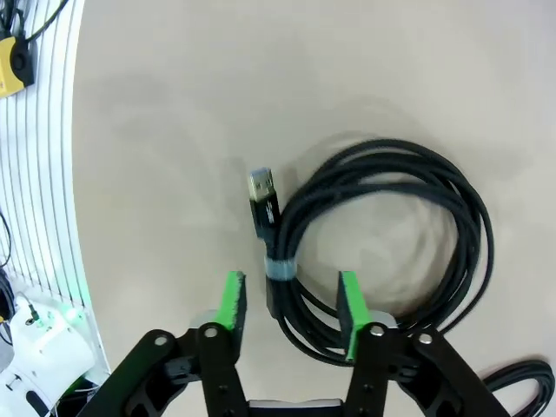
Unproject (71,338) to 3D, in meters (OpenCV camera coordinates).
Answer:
(-0.382, 0.229, 0.458)

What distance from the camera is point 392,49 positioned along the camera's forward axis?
136mm

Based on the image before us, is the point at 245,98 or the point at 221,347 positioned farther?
the point at 245,98

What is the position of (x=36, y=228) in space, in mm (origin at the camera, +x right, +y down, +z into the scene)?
(-407, 24, 416)

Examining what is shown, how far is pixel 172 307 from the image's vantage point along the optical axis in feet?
0.727

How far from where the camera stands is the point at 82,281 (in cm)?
43.6

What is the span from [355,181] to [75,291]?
0.511 metres

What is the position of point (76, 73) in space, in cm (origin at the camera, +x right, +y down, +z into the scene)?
(-13.6, -9.5, 16.4)

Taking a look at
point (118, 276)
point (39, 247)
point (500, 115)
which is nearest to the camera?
point (500, 115)

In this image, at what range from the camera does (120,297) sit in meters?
0.229

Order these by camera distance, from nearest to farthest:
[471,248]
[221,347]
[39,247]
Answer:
[221,347] → [471,248] → [39,247]

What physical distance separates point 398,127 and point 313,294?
0.377ft

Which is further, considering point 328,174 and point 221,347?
point 328,174

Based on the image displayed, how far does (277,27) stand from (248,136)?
0.201 ft

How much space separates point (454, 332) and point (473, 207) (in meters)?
0.102

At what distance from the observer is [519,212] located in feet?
0.508

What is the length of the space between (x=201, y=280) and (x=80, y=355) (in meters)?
0.460

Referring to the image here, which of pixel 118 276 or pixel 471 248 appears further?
pixel 118 276

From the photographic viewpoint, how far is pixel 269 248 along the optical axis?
15.9 centimetres

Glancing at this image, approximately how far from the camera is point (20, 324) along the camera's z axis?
17.01 inches

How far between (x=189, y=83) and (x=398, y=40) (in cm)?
11.4

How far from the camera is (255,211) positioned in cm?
15.3

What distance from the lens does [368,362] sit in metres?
0.089
